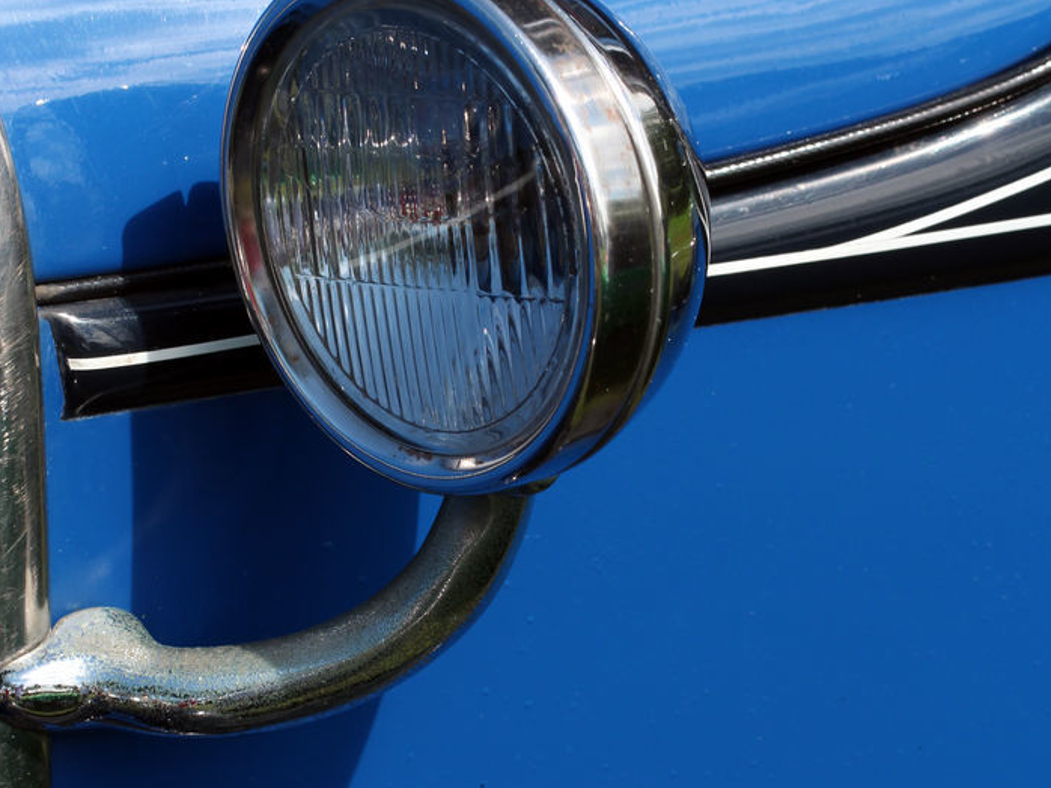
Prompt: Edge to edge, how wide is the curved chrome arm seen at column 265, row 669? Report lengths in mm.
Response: 28 mm

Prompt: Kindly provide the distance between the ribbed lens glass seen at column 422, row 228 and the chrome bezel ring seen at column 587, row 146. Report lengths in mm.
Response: 74 mm

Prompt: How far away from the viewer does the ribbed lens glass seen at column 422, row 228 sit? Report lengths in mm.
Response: 867 mm

